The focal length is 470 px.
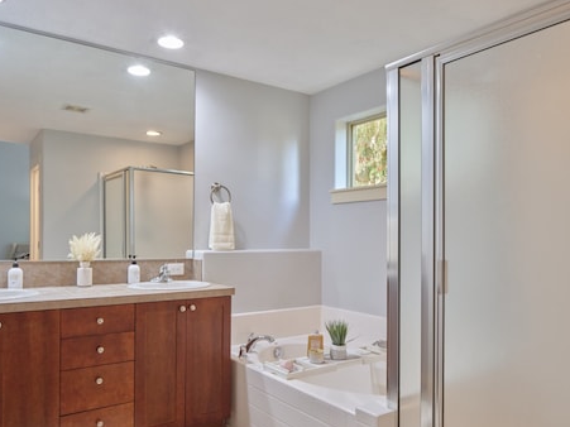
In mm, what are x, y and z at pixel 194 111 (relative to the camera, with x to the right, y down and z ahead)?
(-664, -741, 3373)

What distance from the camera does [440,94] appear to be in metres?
1.85

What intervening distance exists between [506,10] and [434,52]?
101cm

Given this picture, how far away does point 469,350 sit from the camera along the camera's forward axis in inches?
68.1

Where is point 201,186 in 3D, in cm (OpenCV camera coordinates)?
(-61, -20, 341)

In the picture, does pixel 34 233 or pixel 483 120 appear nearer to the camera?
pixel 483 120

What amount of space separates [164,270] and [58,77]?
55.5 inches

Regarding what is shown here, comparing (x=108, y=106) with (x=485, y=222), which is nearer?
(x=485, y=222)

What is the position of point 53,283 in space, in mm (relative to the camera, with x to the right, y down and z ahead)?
(-1398, 423, 2795)

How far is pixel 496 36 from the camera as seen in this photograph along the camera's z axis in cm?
166

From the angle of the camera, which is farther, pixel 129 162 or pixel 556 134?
pixel 129 162

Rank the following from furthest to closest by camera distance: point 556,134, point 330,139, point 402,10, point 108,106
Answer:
point 330,139 > point 108,106 > point 402,10 > point 556,134

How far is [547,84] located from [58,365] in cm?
240

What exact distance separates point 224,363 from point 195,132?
5.31 ft

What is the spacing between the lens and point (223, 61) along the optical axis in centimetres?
322

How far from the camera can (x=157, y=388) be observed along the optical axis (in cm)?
258

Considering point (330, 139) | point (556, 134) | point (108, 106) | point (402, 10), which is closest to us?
point (556, 134)

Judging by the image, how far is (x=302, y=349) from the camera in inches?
133

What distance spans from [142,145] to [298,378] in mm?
1818

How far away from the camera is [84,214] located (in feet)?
9.56

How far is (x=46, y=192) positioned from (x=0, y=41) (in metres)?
0.90

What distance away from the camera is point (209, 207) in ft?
11.3

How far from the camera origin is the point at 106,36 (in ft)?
9.09
